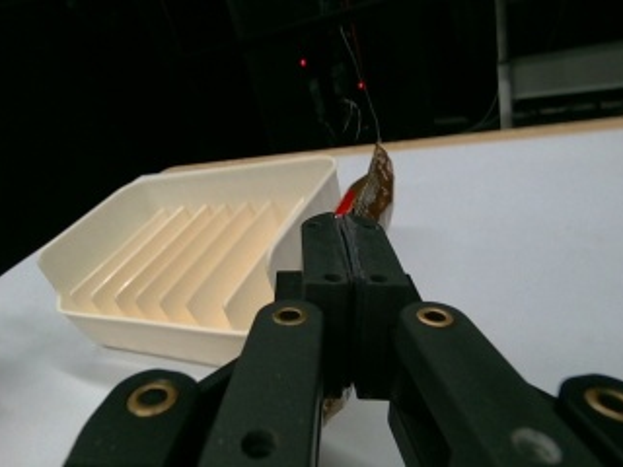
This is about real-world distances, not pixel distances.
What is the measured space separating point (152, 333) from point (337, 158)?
0.348 m

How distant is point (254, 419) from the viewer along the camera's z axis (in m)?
0.051

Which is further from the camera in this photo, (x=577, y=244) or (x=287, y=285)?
(x=577, y=244)

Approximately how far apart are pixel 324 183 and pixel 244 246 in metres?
0.081

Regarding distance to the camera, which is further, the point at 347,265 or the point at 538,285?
the point at 538,285

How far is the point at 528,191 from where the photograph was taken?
36.2 cm

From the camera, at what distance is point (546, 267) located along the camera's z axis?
28.3cm

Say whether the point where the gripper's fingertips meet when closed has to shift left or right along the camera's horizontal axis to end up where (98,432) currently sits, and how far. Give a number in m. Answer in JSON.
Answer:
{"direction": "left", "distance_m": 0.032}

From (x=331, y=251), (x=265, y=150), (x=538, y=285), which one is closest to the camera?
(x=331, y=251)

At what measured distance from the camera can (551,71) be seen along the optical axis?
4.833 ft

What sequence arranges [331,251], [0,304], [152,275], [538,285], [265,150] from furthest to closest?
[265,150], [0,304], [152,275], [538,285], [331,251]

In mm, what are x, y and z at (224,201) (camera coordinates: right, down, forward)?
(-78, -29, 380)

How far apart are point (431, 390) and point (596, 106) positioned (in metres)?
1.878

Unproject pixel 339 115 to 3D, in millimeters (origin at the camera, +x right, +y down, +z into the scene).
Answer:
(129, -544, 1957)

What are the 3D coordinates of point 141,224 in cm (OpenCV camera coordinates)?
(-16.6, -0.9, 40.8)

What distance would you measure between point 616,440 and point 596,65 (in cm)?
173.8

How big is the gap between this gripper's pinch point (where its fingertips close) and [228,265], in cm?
19.6

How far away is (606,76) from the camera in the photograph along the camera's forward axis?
1.422 metres

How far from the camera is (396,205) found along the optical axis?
1.331ft

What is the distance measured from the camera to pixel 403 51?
1594 mm

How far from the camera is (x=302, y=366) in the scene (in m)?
0.060

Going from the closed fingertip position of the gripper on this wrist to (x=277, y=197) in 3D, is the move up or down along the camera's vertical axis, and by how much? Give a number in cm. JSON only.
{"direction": "up", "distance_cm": 3.6}

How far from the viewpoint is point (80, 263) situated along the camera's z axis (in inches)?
14.06

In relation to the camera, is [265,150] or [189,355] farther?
[265,150]

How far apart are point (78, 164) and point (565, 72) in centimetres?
163.5

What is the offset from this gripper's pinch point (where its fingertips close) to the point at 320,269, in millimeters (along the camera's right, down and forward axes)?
(-4, 1, -28)

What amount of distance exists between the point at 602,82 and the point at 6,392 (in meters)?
1.765
